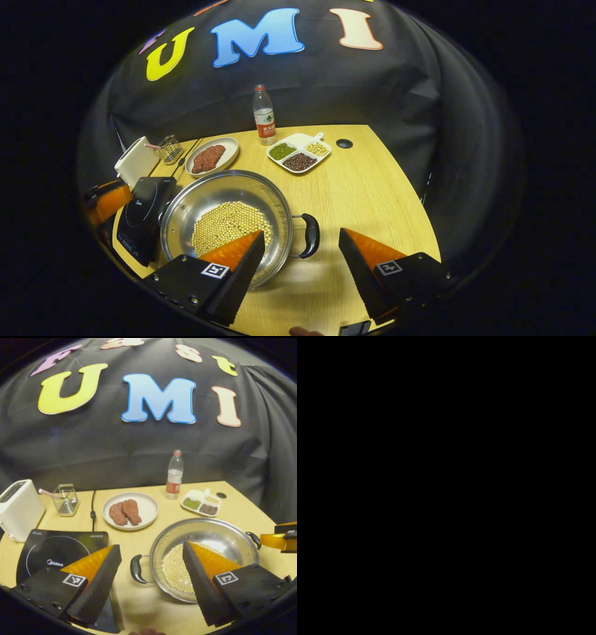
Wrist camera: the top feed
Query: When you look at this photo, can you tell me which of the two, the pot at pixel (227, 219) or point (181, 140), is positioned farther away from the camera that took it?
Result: point (181, 140)
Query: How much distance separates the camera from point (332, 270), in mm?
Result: about 192 mm
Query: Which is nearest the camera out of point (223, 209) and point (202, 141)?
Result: point (223, 209)
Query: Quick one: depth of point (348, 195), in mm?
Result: about 309 mm
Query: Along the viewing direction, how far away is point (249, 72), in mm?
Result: about 393 mm
